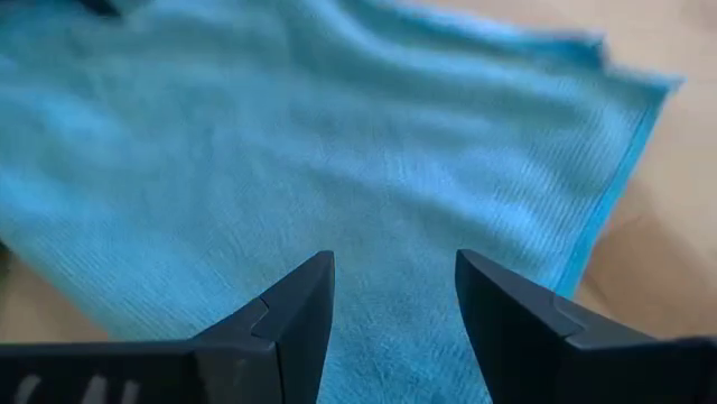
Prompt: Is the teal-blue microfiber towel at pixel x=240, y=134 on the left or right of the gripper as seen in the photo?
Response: Left.

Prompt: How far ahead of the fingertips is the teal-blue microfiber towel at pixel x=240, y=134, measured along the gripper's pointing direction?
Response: Approx. 6.6 cm.

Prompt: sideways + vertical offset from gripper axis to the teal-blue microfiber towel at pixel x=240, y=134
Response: Left by 6.6 cm; up by 2.8 cm.

